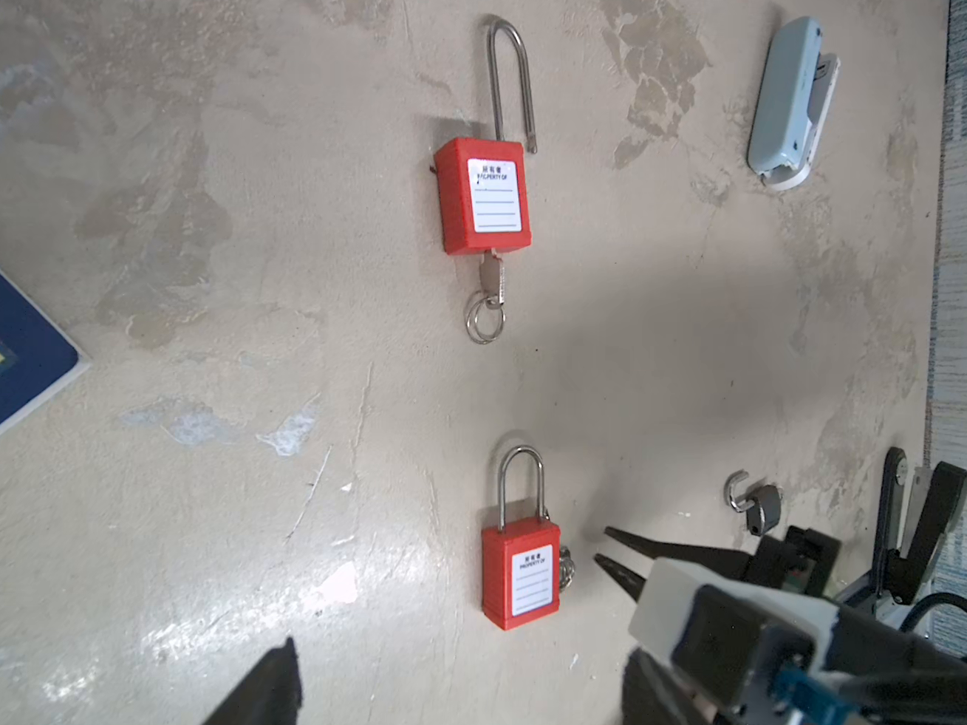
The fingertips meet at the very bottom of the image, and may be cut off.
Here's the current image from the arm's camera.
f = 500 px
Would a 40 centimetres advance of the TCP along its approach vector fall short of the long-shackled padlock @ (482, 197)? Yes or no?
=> no
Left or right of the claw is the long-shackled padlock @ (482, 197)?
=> right
